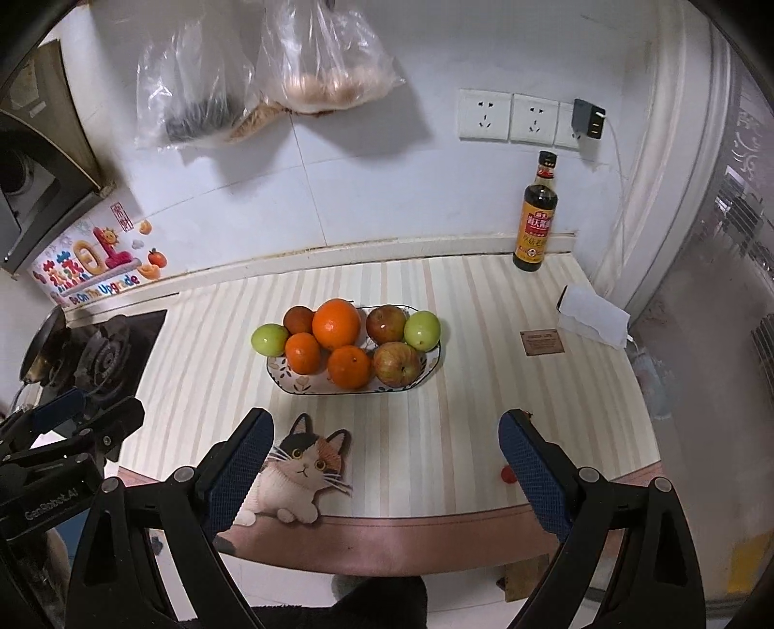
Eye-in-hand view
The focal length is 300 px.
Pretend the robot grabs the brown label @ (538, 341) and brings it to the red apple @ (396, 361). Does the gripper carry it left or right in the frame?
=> Left
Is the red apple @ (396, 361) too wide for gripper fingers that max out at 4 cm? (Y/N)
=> Y
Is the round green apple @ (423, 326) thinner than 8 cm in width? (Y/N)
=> Y
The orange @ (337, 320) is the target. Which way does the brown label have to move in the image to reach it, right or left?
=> Left
